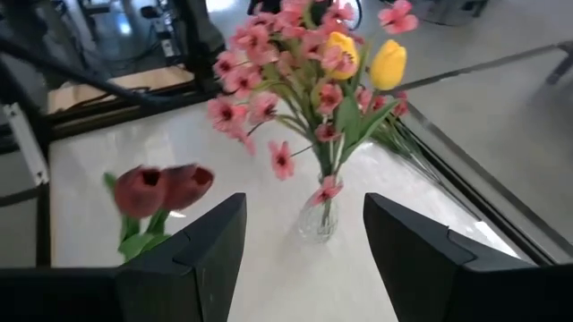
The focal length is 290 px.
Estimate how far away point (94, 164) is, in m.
0.599
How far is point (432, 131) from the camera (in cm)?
202.6
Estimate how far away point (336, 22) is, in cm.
28.5
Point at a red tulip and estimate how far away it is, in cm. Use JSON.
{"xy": [140, 190], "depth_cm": 18.0}
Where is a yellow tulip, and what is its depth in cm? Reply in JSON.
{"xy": [389, 63], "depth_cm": 28.9}
